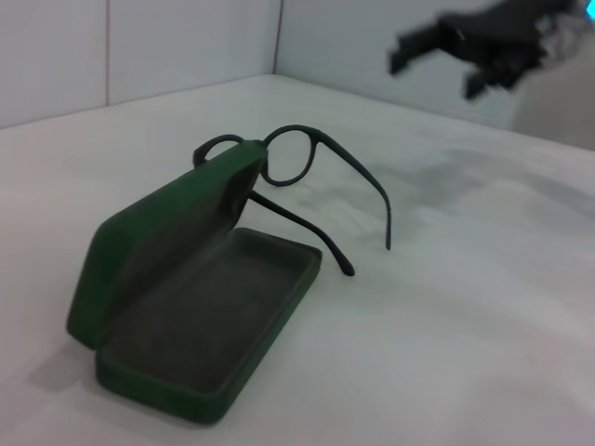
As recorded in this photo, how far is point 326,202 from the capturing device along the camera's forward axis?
49.6 centimetres

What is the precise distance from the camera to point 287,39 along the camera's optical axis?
93.7 centimetres

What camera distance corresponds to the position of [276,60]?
95.7cm

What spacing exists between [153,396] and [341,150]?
0.948 feet

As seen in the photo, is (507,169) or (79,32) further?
(507,169)

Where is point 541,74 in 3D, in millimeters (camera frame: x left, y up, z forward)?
(-354, 214, 810)

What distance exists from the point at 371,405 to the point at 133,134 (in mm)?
406

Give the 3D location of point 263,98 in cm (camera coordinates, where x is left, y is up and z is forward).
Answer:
(3.9, 18.1, 80.3)

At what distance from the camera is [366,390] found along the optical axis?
11.12 inches

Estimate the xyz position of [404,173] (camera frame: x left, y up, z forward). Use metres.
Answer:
(-0.120, 0.056, 0.598)

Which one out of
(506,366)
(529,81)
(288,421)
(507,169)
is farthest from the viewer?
(529,81)

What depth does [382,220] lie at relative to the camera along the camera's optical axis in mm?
476

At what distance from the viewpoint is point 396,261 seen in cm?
41.3

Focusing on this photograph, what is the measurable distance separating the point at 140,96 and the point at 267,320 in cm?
46.1

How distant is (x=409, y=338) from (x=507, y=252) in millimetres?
170

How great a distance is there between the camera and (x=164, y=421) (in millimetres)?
246

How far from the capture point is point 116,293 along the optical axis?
0.25m

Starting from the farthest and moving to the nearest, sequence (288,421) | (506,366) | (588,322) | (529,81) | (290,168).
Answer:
(529,81)
(290,168)
(588,322)
(506,366)
(288,421)

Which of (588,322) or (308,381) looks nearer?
(308,381)

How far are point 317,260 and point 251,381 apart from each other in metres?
0.12

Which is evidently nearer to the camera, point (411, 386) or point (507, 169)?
point (411, 386)

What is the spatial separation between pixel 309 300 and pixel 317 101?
534 millimetres

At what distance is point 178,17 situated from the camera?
70.1 cm
